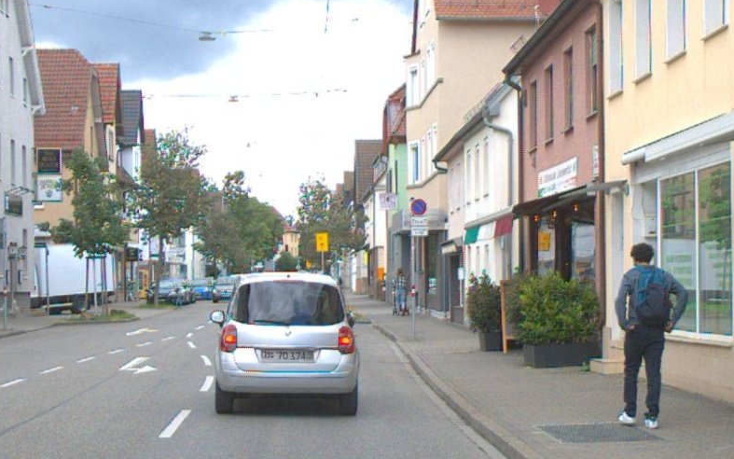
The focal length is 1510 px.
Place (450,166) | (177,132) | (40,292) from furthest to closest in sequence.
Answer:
(177,132)
(40,292)
(450,166)

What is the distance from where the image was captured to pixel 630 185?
71.1ft

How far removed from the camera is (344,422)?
1640 cm

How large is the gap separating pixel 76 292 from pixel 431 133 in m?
19.7

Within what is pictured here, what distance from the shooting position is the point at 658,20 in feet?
65.5

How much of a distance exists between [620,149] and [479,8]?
102 feet

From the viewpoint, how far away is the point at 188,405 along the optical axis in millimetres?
18260

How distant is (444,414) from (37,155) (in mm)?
46193

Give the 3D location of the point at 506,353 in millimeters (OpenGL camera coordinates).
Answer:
(2687, -2279, -29032)

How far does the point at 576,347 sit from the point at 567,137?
460 centimetres

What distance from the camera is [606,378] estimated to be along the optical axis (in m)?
21.1

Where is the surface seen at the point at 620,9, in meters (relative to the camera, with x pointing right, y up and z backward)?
(3.81, 3.14, -22.83)

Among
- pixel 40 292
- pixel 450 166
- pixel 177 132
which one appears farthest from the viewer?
pixel 177 132

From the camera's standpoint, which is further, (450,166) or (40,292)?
(40,292)

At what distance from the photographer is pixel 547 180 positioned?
29.3m

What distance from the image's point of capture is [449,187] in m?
49.0

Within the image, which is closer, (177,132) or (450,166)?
(450,166)

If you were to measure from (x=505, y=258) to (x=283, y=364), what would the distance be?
2034 centimetres

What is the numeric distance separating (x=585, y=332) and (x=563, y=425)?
8.91 metres

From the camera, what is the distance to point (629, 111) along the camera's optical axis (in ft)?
71.1

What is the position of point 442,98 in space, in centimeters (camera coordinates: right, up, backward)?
(261, 434, -5269)

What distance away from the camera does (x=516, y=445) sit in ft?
44.5
